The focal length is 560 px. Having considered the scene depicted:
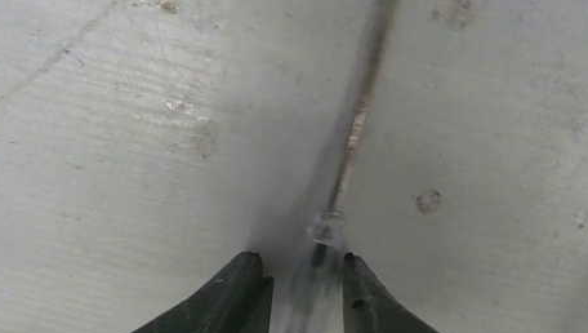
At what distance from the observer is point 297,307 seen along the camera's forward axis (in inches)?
6.12

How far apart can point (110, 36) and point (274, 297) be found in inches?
3.10

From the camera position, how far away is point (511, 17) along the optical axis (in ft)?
0.397

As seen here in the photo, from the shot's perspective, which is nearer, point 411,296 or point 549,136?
point 549,136

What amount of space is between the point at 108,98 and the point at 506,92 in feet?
0.304

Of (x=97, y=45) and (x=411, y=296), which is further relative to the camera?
(x=411, y=296)

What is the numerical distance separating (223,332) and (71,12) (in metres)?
0.080

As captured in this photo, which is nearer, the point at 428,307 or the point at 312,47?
the point at 312,47

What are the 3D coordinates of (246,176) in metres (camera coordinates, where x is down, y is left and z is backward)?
(0.003, 0.012, -0.140)

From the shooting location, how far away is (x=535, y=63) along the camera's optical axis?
0.409 ft

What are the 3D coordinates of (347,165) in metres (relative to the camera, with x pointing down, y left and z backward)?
(0.000, -0.013, -0.137)

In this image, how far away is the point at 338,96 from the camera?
131 millimetres

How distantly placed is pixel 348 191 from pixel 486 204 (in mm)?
35

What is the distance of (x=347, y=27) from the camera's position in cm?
12.4

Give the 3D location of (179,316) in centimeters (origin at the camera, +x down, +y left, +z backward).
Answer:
(2.6, 2.0, -9.7)

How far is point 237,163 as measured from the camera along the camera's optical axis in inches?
5.47

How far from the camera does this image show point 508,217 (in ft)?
0.461

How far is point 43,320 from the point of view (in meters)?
0.163

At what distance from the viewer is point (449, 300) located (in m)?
0.152

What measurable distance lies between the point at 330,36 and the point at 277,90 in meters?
0.017

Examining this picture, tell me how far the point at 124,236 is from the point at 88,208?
0.46 inches
